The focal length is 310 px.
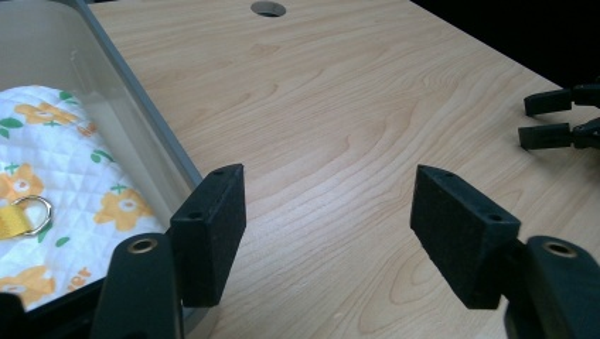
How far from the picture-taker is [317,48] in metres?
0.379

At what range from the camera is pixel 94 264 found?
0.158 meters

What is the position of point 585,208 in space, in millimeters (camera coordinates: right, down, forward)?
(259, 35, 278)

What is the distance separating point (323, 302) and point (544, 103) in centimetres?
33.6

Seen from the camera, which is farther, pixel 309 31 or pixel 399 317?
pixel 309 31

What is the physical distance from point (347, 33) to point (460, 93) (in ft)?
0.547

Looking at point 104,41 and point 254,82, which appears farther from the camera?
point 254,82

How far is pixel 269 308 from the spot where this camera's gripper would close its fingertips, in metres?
0.110

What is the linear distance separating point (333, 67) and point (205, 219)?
324 mm

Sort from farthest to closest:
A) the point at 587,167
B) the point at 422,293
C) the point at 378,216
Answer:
1. the point at 587,167
2. the point at 378,216
3. the point at 422,293

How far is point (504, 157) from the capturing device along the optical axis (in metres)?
0.304

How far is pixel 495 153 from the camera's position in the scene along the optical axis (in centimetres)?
30.6

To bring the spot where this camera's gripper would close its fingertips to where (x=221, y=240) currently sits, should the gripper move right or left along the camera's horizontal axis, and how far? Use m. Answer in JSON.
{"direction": "left", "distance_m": 0.029}

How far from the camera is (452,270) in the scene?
0.264 feet

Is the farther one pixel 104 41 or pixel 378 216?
pixel 378 216

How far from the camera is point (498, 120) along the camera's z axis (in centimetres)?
34.2

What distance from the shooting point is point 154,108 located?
15.2 centimetres

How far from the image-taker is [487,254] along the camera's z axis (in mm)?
69

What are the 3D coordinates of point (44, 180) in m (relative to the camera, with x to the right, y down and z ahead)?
(-0.154, 0.006, 0.183)

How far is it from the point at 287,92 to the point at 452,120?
17.8cm

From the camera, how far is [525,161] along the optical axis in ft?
1.002

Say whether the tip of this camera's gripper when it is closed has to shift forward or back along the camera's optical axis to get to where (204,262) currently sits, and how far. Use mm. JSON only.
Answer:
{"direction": "back", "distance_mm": 42}

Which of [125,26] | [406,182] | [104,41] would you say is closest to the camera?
[104,41]

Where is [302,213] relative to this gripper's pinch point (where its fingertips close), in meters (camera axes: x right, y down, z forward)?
(-0.008, 0.026, 0.117)

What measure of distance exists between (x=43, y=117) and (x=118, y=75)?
0.061m

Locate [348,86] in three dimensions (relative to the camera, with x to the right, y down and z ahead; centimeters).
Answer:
(5.4, -9.2, 34.0)

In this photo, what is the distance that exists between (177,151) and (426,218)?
0.106 metres
